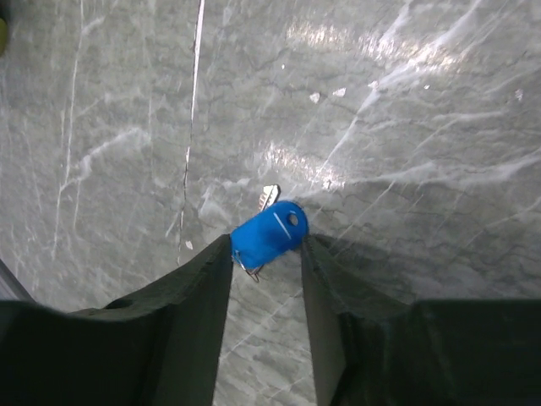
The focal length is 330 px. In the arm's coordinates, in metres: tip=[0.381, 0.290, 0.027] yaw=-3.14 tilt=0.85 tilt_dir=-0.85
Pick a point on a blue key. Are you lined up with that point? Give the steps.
Blue key: pixel (270, 229)
Where the gripper would land if lowered straight down: (271, 239)
Error right in the picture: about -0.001 m
Error up in the picture: about 0.004 m
Picture right, in the arm's axes = (cos(yaw), sin(yaw)) = (cos(-3.14), sin(-3.14)) = (-1.000, -0.002)
Picture up, in the arm's axes = (-sin(yaw), cos(yaw)) = (0.002, -1.000)
Move = error right * picture right + error up * picture up = -0.001 * (-1.000, -0.002) + 0.004 * (0.002, -1.000) = (0.001, -0.004) m
Goal = tip + move = (0.381, 0.290) + (0.001, -0.004) = (0.382, 0.286) m
Length of the move = sqrt(0.001^2 + (-0.004)^2) = 0.004 m
Lined up (within 0.02 m)? 0.004 < 0.02, so yes
